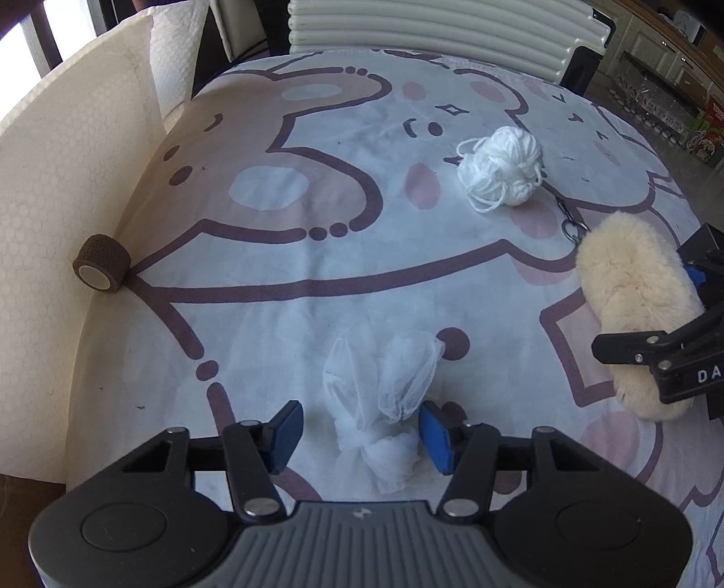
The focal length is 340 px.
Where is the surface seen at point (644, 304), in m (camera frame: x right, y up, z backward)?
(0.172, 0.016, -0.151)

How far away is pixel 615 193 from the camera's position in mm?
274

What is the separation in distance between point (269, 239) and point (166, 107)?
11.00 inches

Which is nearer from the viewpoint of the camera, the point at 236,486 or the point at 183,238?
the point at 236,486

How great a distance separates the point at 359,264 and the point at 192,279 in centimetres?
11.5

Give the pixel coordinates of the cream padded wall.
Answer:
[54, 190]

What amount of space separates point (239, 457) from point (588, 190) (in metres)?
0.370

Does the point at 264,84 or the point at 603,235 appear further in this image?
the point at 264,84

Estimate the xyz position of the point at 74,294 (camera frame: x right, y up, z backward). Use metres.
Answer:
(-0.218, 0.028, -0.189)

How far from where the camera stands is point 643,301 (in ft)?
0.497

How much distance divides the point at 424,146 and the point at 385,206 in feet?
0.294

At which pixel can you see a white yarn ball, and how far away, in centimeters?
(502, 168), 21.0 centimeters

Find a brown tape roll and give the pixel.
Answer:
(102,267)

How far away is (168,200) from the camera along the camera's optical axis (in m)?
0.241

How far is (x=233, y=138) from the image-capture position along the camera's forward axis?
0.270 metres

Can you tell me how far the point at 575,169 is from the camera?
28.0 cm

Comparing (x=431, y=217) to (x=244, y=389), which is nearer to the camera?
(x=244, y=389)

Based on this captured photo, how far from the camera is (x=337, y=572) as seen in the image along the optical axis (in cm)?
4.5

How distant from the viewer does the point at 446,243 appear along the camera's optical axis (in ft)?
0.730

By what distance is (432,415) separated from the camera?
0.124m

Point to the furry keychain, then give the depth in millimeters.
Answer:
(634, 299), 156 millimeters
